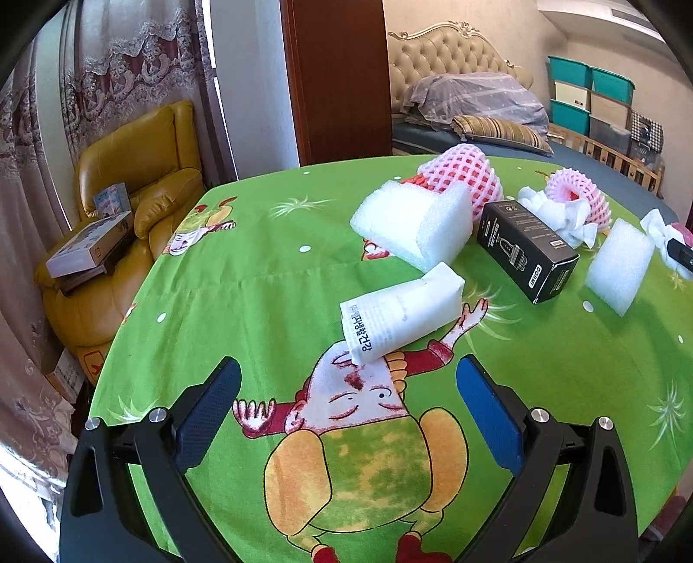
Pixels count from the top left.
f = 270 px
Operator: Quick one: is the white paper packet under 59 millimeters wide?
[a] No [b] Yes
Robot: [b]
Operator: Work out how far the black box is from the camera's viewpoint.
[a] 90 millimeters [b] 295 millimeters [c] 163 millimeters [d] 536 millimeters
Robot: [c]
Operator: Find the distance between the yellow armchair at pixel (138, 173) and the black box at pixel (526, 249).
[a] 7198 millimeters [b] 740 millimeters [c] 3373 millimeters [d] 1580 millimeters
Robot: [d]
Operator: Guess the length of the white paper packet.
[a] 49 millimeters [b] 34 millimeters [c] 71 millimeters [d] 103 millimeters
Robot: [c]
